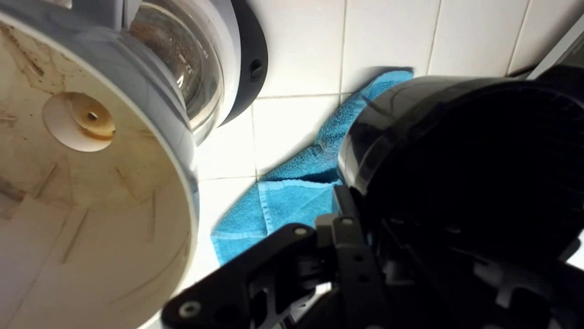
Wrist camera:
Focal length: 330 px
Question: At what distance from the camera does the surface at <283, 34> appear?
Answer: 379 millimeters

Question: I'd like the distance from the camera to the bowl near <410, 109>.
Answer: 145 millimeters

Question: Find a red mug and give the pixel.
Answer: I don't see the red mug anywhere in the frame.

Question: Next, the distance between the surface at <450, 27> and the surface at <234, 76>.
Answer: 261 millimeters

